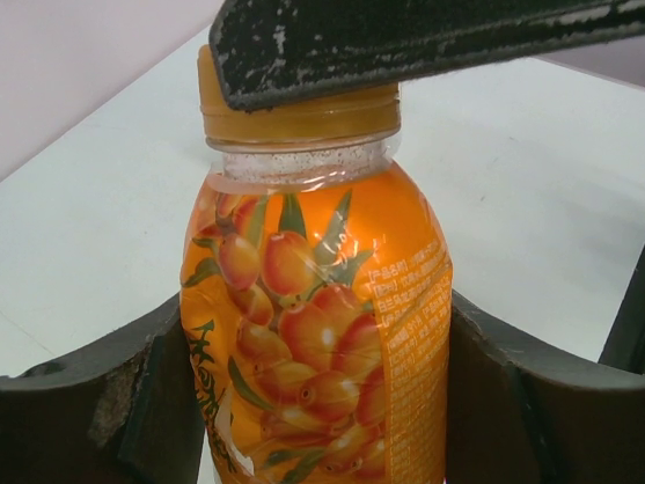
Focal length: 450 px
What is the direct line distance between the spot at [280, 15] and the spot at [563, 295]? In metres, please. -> Around 0.447 metres.
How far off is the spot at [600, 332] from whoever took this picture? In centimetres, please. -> Somewhere near 41.3 centimetres.
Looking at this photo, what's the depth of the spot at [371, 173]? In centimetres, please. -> Depth: 9.2 centimetres.
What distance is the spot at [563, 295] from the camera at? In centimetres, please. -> Its depth is about 43.5 centimetres.
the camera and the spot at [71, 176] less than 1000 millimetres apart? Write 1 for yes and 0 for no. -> 1
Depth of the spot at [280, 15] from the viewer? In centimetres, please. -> Somewhere near 6.8 centimetres.
